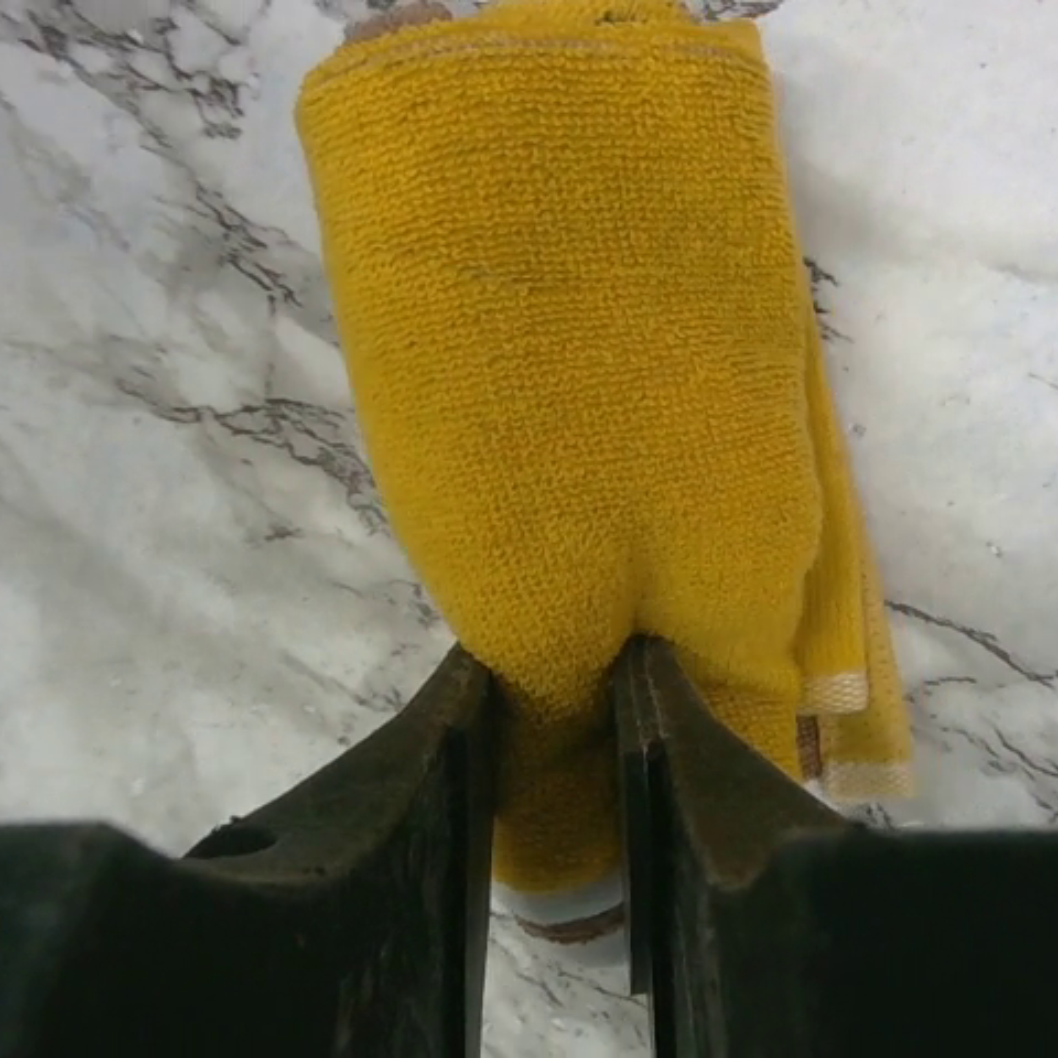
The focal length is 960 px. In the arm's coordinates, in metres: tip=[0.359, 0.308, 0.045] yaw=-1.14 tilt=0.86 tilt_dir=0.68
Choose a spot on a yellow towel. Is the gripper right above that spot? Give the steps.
Yellow towel: pixel (571, 333)
Where the gripper would land: (565, 653)
Offset right in the picture ≈ 0.012 m
Offset up in the picture ≈ 0.044 m
Picture right, in the arm's axes = (cos(yaw), sin(yaw)) = (cos(-1.14), sin(-1.14)) = (0.418, -0.909)
Picture up, in the arm's axes = (-sin(yaw), cos(yaw)) = (0.909, 0.418)
Move = offset right × picture right + offset up × picture up = 0.012 × (0.418, -0.909) + 0.044 × (0.909, 0.418) = (0.045, 0.007) m
Goal = tip + move = (0.359, 0.308) + (0.045, 0.007) = (0.404, 0.315) m
Length of the move = √(0.045² + 0.007²) = 0.046 m
Lined up (within 0.02 m)? 0.046 ≥ 0.02, so no
